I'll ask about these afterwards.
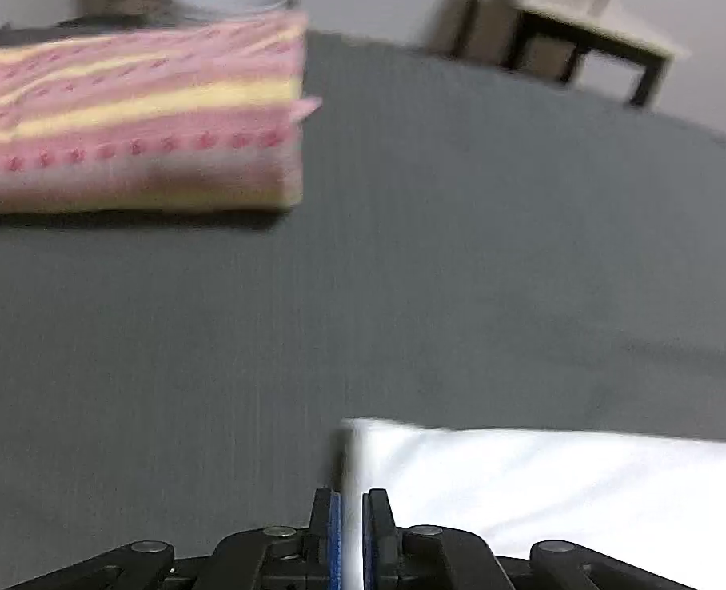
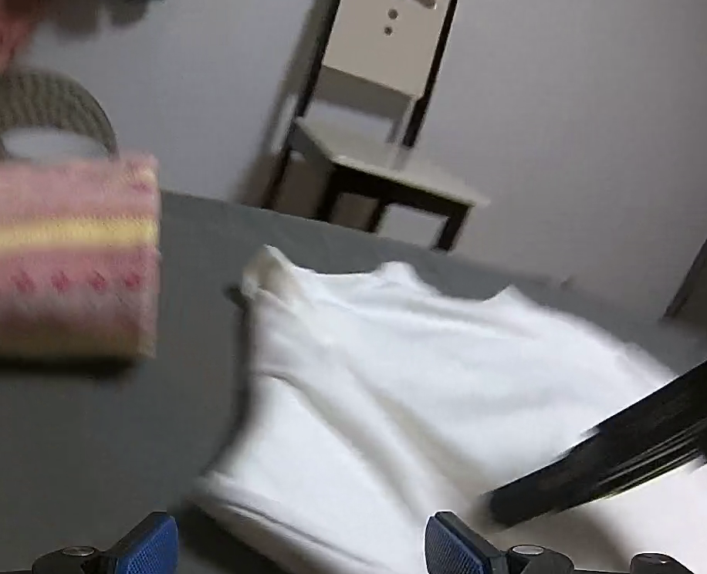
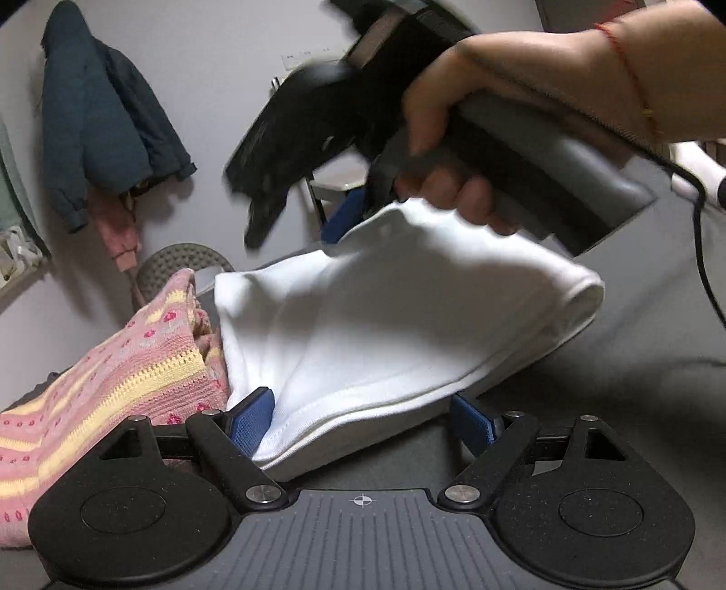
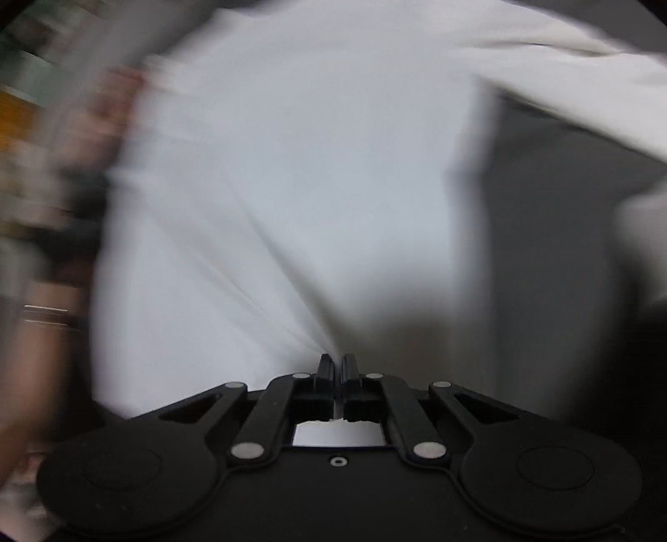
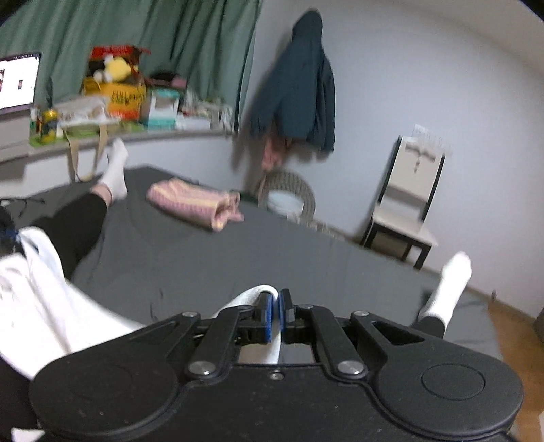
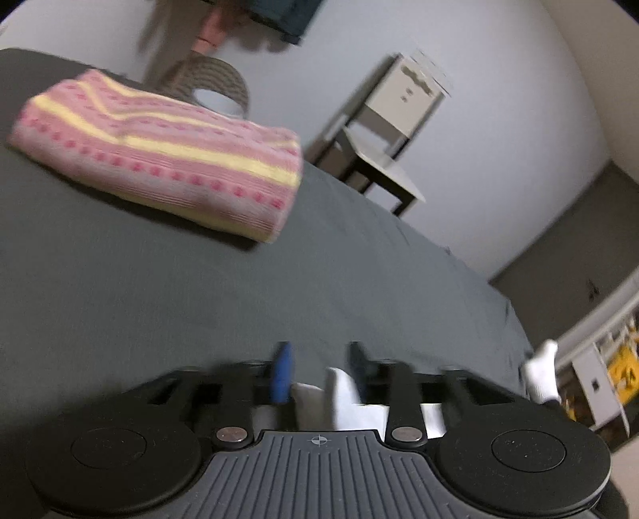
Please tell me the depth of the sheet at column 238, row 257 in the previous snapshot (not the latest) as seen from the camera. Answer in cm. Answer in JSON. {"value_cm": 56.7}
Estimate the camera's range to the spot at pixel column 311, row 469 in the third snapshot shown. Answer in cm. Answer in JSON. {"value_cm": 15.9}
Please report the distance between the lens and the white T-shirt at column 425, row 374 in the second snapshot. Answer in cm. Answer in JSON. {"value_cm": 36.1}
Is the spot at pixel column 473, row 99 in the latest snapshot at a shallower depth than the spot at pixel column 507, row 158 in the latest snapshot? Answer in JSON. {"value": true}
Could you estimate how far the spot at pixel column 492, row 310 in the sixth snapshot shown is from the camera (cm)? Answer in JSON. {"value_cm": 62.5}
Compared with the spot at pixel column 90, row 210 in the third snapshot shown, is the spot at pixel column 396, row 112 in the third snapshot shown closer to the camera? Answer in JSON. {"value": true}
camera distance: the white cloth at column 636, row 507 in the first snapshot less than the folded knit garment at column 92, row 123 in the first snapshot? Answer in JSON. {"value": true}
